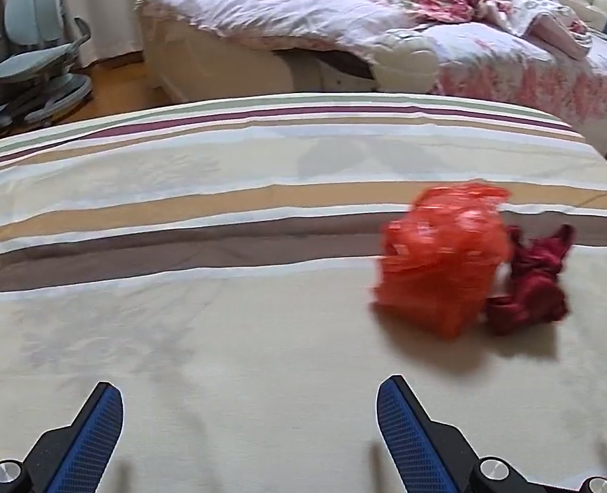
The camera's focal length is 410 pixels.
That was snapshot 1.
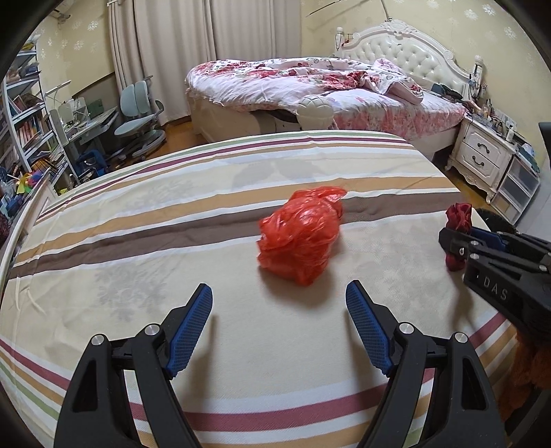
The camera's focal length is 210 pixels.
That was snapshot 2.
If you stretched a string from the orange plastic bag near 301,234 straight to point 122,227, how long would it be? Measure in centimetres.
About 18.8 centimeters
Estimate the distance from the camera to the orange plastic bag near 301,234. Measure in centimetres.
About 11.2 centimeters
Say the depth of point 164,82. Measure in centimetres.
About 174.1 centimeters
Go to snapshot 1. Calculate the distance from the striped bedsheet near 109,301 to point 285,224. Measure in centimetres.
About 9.0 centimeters
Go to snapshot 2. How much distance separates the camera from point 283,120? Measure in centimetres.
About 52.6 centimeters
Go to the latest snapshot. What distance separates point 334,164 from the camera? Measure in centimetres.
About 22.6 centimeters
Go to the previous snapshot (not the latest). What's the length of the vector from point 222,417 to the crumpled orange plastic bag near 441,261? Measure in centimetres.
About 9.1 centimeters
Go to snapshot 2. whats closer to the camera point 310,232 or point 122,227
Point 310,232
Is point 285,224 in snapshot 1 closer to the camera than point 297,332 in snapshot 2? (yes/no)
No
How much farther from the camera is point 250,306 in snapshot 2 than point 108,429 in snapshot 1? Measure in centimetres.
3.2 centimeters
